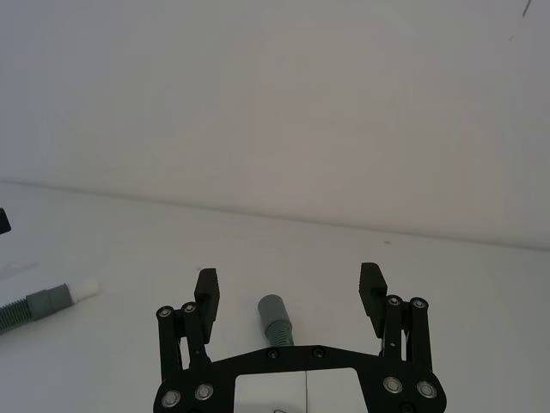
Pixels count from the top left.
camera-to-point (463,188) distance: 507 mm.
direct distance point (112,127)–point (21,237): 218 mm.
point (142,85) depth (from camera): 523 mm.
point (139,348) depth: 335 mm.
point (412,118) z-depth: 473 mm.
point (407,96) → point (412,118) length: 31 mm.
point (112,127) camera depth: 570 mm.
